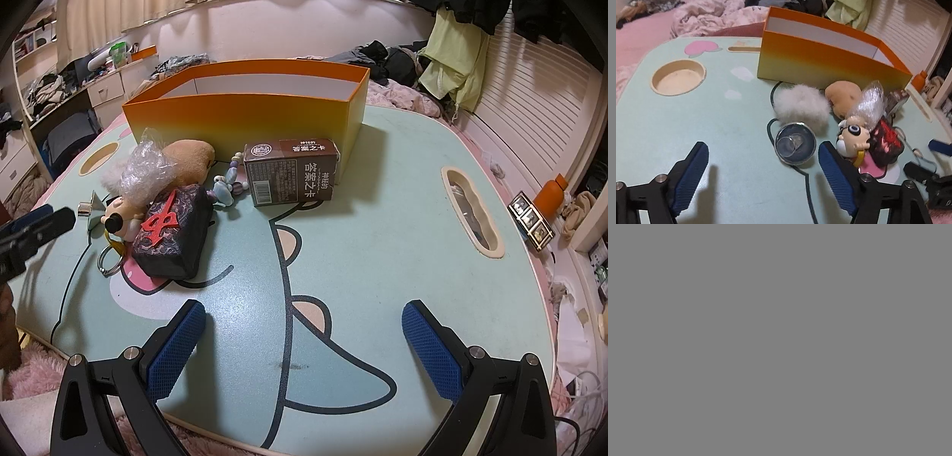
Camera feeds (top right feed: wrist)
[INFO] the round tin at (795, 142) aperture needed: 3.5 cm.
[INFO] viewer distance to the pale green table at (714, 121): 16.0 cm.
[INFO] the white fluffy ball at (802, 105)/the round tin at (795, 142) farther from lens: The white fluffy ball.
